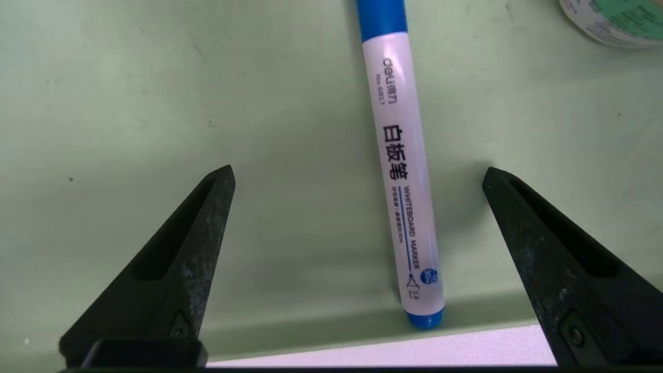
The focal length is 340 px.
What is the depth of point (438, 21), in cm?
11.7
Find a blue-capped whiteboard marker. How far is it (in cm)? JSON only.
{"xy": [383, 25], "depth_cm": 10.5}
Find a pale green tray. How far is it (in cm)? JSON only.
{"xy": [159, 89], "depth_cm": 12.9}
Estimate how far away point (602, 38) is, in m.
0.109
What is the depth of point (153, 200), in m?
0.140
